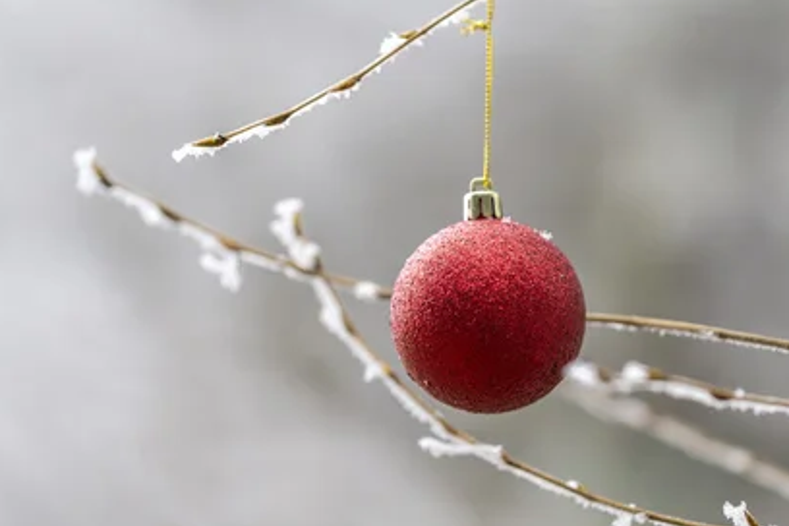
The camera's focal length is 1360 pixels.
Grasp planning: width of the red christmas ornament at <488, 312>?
0.056 metres
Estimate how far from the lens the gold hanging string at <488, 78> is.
0.398 metres
